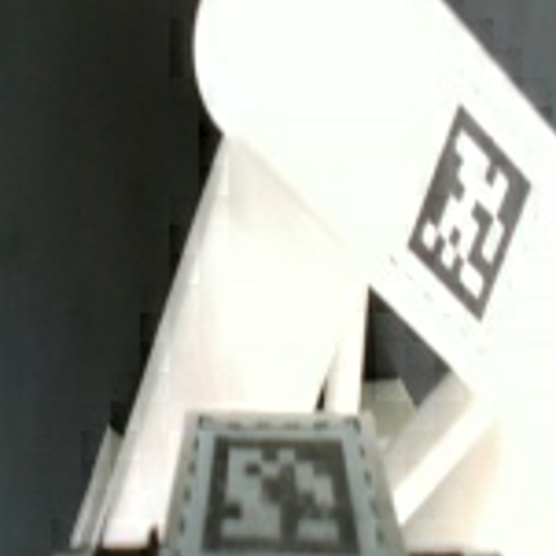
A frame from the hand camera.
[request] Give the depth of the white chair panel located at (406, 149) relative to the camera.
A. 3.5 centimetres B. 12.9 centimetres C. 6.7 centimetres D. 24.7 centimetres
[reply] B.
[request] For the surface at (307, 86) and the surface at (163, 127), whose distance to the camera is larger?
A. the surface at (307, 86) B. the surface at (163, 127)
[reply] B.
[request] What is the distance between the surface at (237, 1) and the white chair panel located at (406, 149), measured point to point?
A. 2.1 centimetres B. 4.1 centimetres C. 7.9 centimetres
[reply] B.
